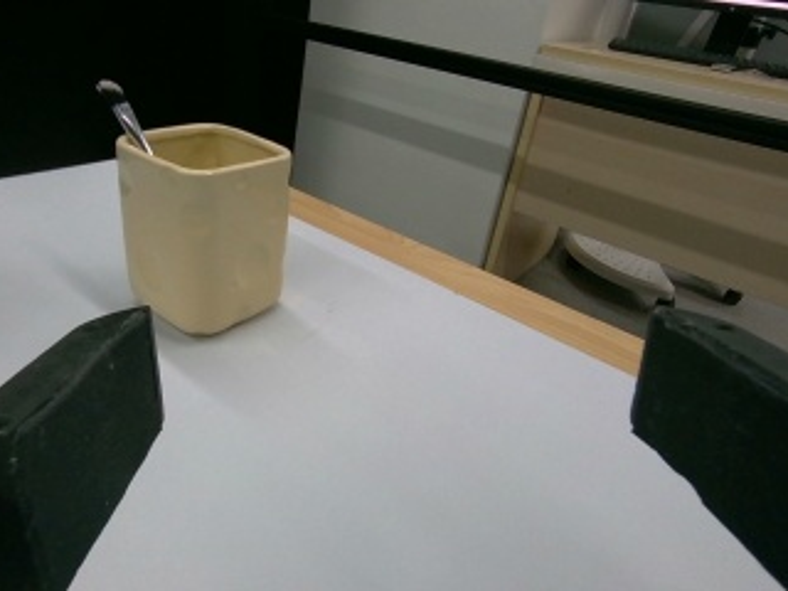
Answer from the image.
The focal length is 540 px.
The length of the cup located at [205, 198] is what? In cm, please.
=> Approx. 13.7 cm
